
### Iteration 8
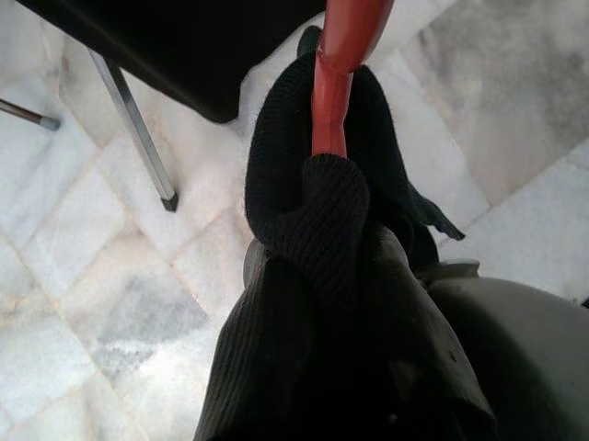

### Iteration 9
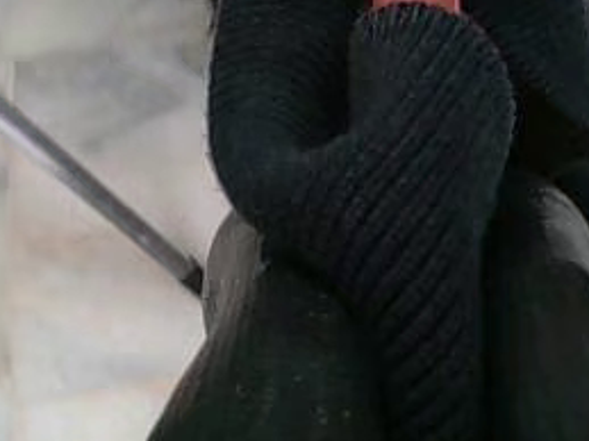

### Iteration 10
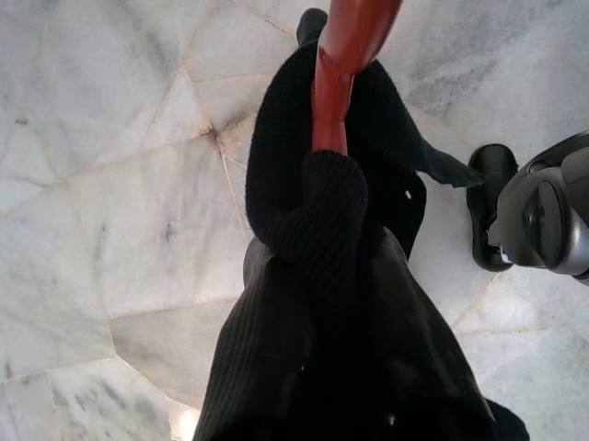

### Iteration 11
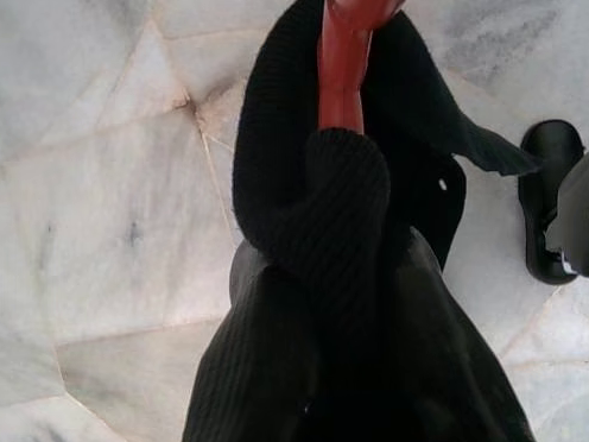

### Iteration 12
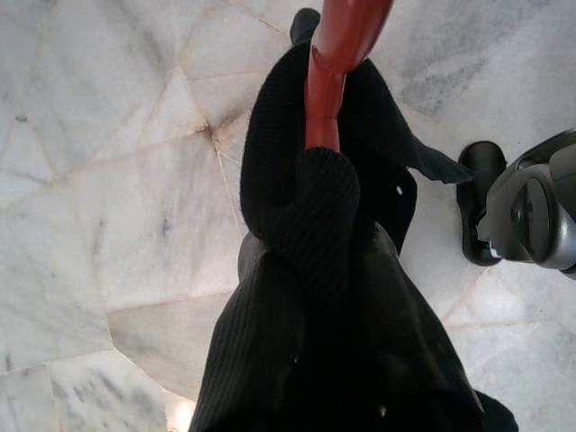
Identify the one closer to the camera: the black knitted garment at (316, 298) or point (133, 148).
black knitted garment at (316, 298)
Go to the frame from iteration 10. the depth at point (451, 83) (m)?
0.595
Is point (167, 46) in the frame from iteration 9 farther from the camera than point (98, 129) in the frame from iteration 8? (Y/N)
Y
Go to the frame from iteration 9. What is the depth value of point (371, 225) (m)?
0.065
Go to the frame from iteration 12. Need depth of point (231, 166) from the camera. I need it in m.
0.680
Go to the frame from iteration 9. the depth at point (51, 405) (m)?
0.871
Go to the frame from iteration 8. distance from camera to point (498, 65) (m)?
0.611
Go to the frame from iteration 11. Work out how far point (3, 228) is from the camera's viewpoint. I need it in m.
0.808
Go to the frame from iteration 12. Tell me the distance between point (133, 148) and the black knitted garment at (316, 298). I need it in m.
0.752
